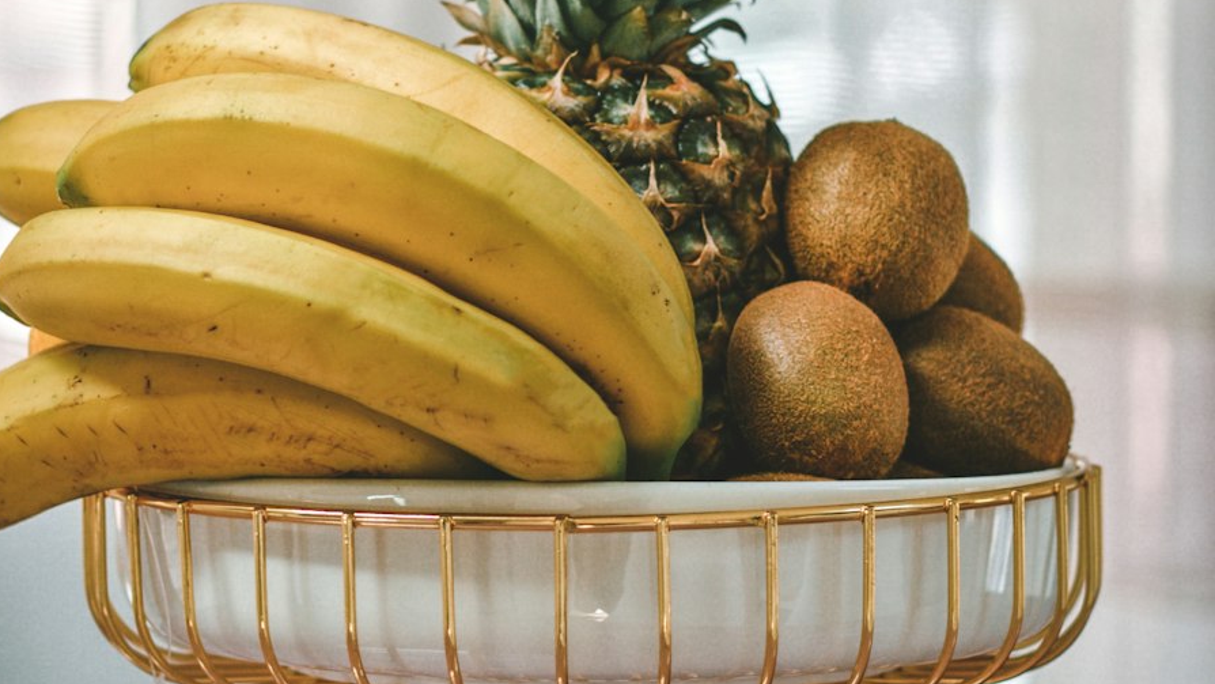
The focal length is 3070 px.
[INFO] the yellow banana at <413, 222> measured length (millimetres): 164
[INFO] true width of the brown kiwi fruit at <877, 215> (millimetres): 59
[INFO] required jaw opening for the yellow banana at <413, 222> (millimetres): 40
